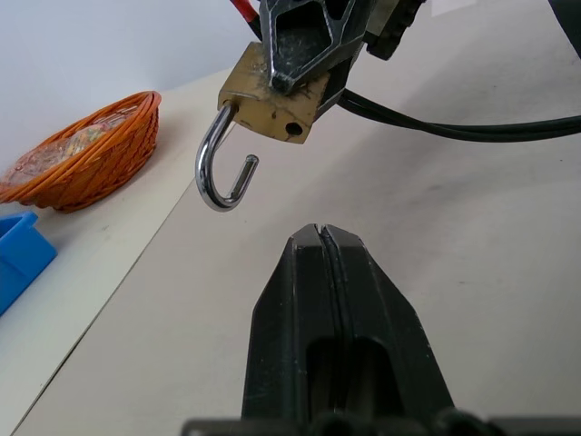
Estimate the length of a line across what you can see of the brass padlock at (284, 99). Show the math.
Physical span ~ 2.4 cm
Endpoints: (230, 75), (317, 114)
Span in the image = sqrt((317 - 230)**2 + (114 - 75)**2) = 95 px
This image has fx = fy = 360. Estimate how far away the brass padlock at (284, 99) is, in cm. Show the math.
Depth = focal length * physical span / span in the image = 360 * 2.4 / 95 = 9.1 cm
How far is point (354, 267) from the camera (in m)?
0.073
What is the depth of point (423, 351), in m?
0.062
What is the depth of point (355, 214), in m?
0.256
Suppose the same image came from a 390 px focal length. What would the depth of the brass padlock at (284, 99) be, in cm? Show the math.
Depth = focal length * physical span / span in the image = 390 * 2.4 / 95 = 9.9 cm
